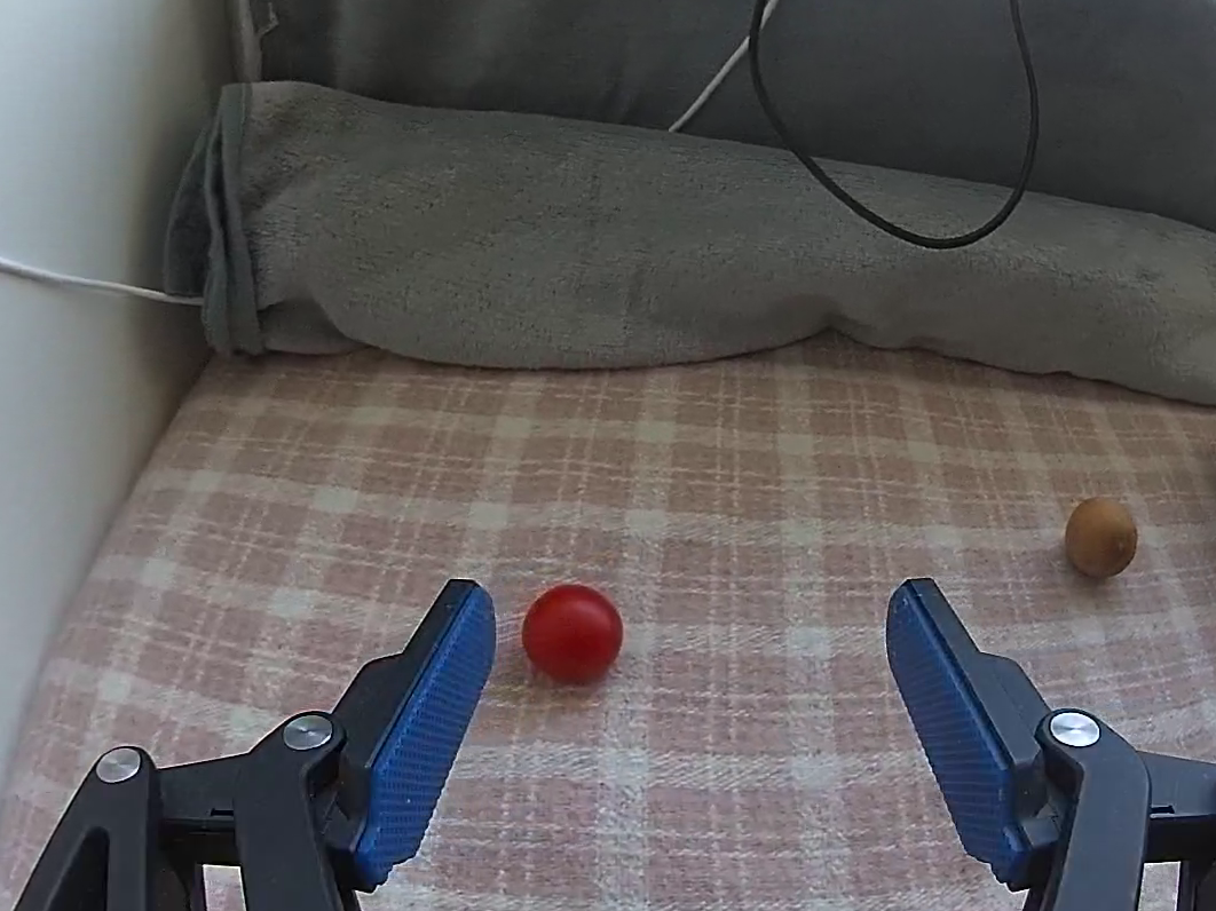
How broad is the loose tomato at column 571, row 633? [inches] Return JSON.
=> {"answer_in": 1.0}
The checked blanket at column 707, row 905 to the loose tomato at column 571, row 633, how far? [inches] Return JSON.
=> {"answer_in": 2.9}
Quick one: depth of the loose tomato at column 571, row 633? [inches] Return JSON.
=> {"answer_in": 6.5}
